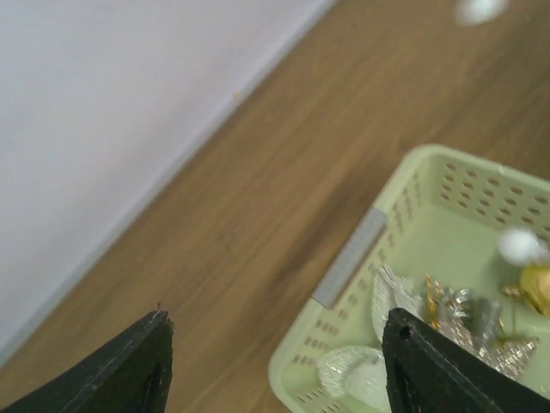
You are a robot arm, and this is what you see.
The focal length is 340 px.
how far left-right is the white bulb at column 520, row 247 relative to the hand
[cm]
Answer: 18.9 cm right.
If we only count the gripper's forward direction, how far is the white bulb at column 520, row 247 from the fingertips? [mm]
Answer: 148 mm forward.
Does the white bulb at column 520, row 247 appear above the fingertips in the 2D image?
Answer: Yes.
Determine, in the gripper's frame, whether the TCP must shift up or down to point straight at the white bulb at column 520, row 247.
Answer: Down.
